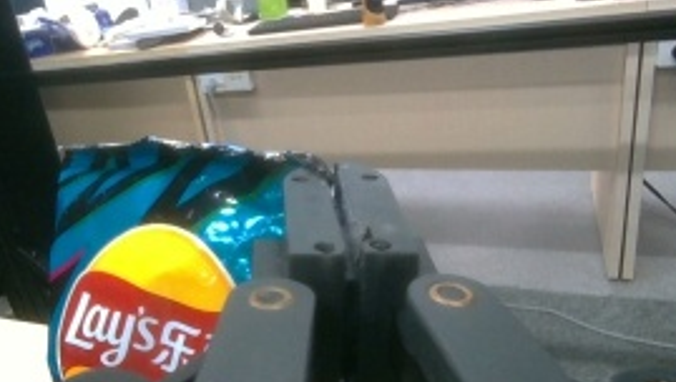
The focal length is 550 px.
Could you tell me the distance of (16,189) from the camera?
1.390 metres

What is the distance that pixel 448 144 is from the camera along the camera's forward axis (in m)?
1.518

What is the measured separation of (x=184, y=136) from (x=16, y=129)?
525 mm

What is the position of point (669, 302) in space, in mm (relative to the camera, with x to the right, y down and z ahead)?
(829, 280, 1476)

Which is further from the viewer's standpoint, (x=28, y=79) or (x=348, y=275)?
(x=28, y=79)

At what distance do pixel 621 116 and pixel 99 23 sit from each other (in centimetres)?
170.3

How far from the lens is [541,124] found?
143.8 cm

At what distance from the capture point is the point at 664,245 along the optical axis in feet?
5.565

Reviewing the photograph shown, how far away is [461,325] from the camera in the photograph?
0.223 ft

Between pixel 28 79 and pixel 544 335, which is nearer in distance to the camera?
pixel 28 79

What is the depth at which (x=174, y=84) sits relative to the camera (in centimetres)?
163.3

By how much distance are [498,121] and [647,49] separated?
0.354 m

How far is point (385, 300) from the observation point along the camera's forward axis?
0.272ft

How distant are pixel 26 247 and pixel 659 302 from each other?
5.565 ft

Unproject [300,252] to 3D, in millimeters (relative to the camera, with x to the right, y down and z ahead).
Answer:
(-6, 9, 82)

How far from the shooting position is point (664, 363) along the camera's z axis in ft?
4.270

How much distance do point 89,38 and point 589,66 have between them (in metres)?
1.559

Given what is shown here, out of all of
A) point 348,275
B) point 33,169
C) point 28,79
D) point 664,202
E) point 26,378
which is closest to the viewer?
point 348,275

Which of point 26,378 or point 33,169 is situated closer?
point 26,378

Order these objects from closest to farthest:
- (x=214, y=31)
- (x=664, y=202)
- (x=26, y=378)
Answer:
1. (x=26, y=378)
2. (x=214, y=31)
3. (x=664, y=202)

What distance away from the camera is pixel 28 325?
58.0 centimetres

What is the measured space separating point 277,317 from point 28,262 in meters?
1.647

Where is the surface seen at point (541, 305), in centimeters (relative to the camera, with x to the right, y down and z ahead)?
(53.0, 30.0, 151.3)
